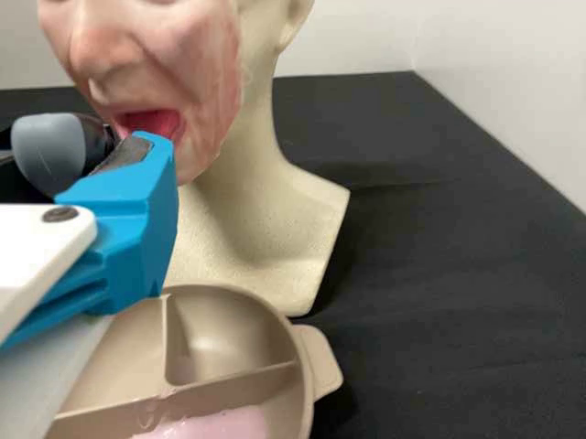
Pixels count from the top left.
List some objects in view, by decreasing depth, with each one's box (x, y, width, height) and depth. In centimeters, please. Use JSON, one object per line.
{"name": "beige divided bowl", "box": [47, 285, 295, 154], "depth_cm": 29.3}
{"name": "mannequin head", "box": [38, 0, 275, 184], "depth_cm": 20.8}

